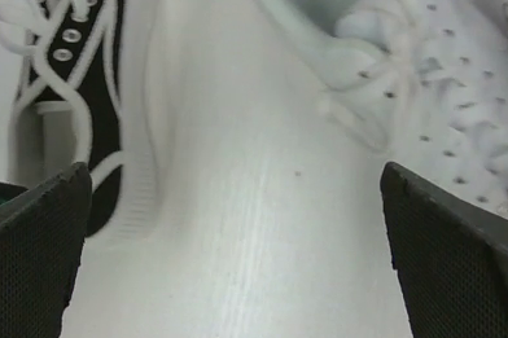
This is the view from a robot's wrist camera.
Reading the picture like a line of English text, which of the white sneaker located at x=425, y=80 or the black-and-white sneaker located at x=84, y=9 would you reach last?
the white sneaker
If the black-and-white sneaker located at x=84, y=9 and the white sneaker located at x=425, y=80 traded places, would the black-and-white sneaker located at x=84, y=9 then be on the left or right of the white sneaker located at x=425, y=80 in the photo?
right
